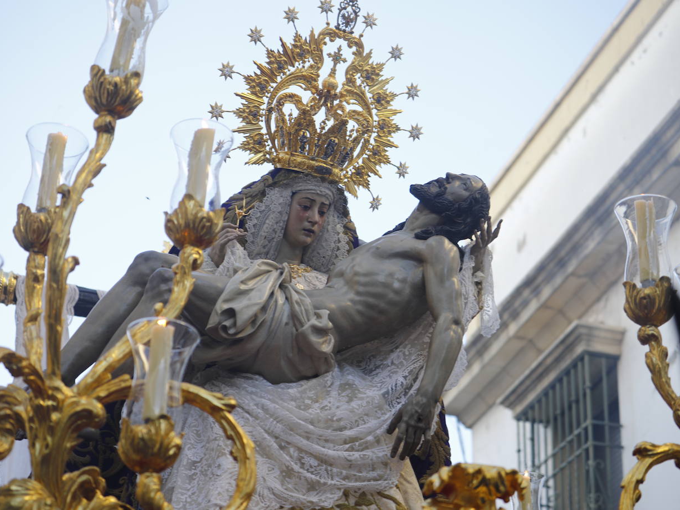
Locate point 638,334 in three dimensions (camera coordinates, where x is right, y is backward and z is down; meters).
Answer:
(0.90, -8.18, 0.24)

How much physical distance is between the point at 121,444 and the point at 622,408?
1128 centimetres

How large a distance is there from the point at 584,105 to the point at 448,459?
10690 millimetres

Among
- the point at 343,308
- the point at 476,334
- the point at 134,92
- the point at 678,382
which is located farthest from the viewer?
the point at 476,334

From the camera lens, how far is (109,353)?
7121 mm

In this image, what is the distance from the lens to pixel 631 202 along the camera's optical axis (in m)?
8.38

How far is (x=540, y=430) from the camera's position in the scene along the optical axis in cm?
1928

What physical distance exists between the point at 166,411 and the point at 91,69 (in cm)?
153

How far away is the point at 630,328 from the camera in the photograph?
58.8 ft

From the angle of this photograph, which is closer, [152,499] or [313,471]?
[152,499]

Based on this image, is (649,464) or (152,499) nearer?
(152,499)

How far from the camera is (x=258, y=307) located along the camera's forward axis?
8824 millimetres

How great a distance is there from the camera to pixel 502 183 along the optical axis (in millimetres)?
22590

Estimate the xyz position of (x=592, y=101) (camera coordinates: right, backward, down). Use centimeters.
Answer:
(186, -2008, -113)

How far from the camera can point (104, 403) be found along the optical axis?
7.23 meters

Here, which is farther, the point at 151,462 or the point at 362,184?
the point at 362,184

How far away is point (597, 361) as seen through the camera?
1807cm

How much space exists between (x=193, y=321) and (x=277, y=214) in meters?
1.57

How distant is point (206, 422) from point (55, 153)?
121 centimetres

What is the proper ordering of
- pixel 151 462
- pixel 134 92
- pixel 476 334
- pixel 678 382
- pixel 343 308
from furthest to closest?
pixel 476 334
pixel 678 382
pixel 343 308
pixel 134 92
pixel 151 462

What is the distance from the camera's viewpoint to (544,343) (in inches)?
793

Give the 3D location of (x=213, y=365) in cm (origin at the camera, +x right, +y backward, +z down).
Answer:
(-42, -911, 37)

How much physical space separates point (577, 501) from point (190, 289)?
1046 cm
